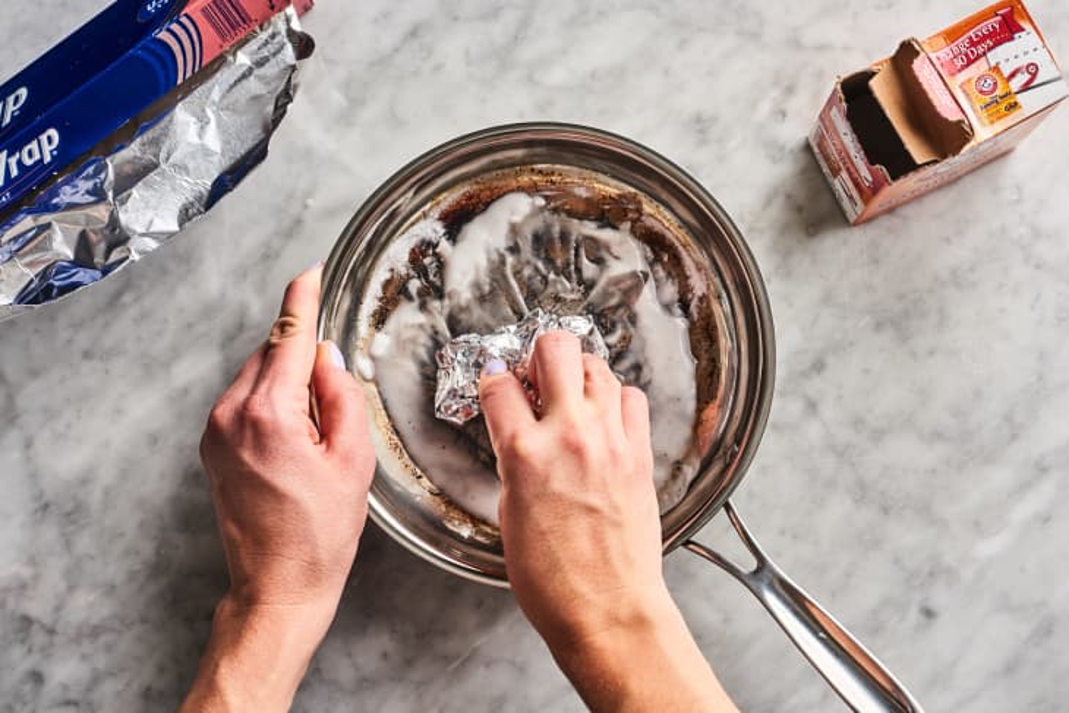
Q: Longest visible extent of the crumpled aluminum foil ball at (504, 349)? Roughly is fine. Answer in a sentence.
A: Measured along its longest side, the crumpled aluminum foil ball at (504, 349) is about 92 mm.
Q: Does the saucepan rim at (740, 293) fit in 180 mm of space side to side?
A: Nope
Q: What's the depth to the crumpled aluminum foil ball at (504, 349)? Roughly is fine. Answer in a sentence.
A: The crumpled aluminum foil ball at (504, 349) has a depth from the camera of 669 mm.
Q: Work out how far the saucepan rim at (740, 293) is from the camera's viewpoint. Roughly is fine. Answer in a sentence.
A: The distance between the camera and the saucepan rim at (740, 293) comes out to 667 mm.
